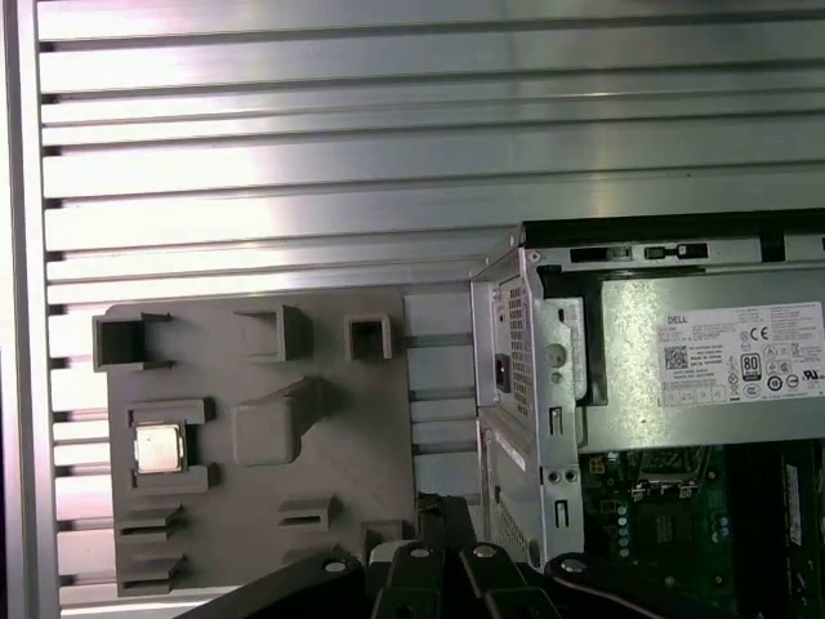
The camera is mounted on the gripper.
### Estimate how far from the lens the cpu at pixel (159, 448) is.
~356 mm.

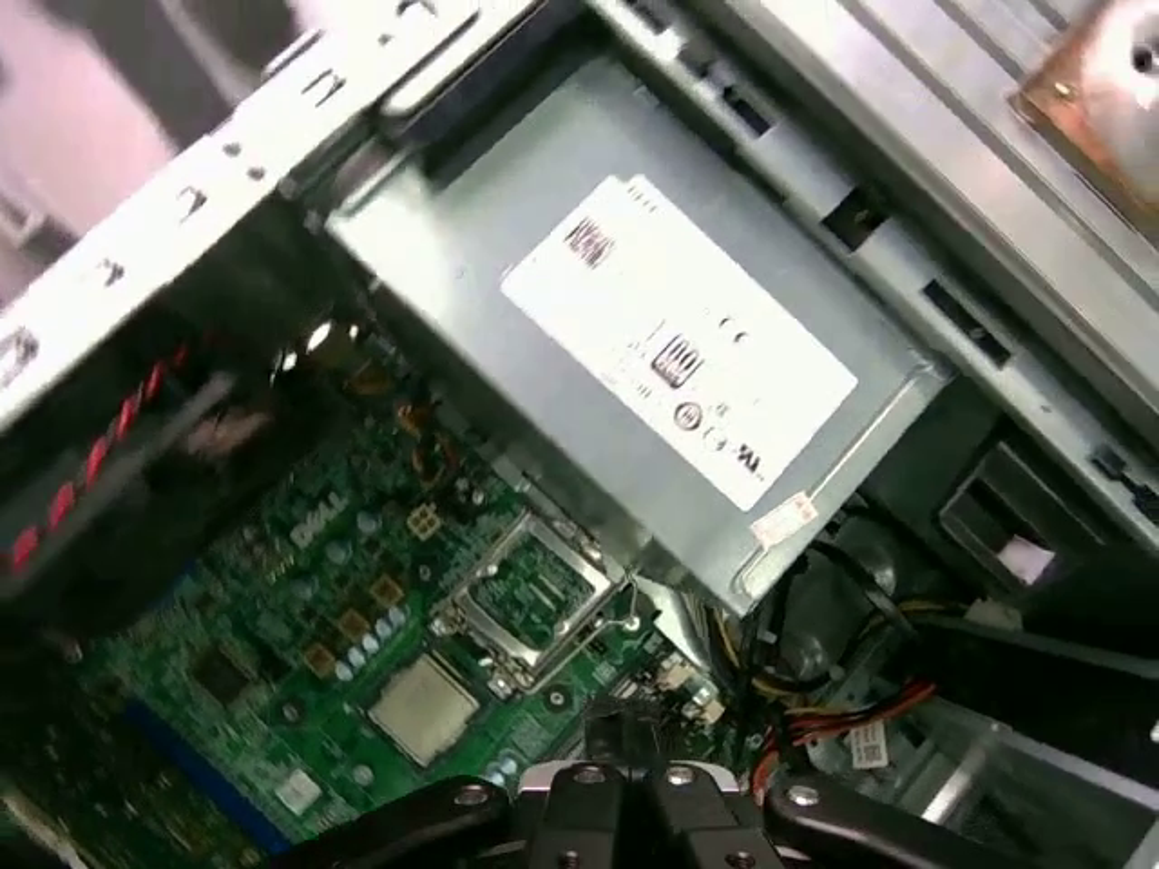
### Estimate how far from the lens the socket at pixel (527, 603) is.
~298 mm.

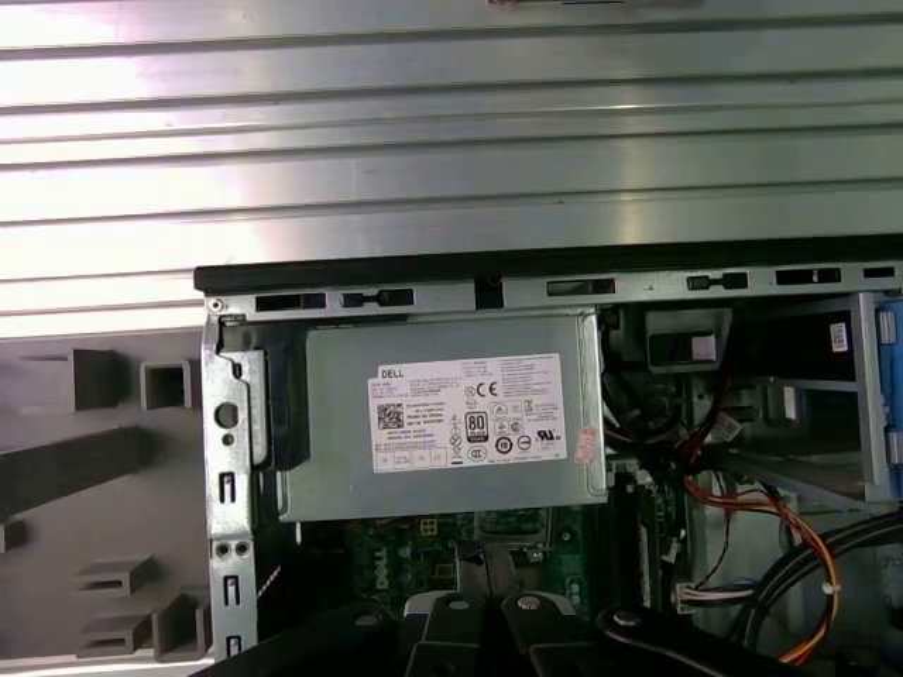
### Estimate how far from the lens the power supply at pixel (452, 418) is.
~223 mm.

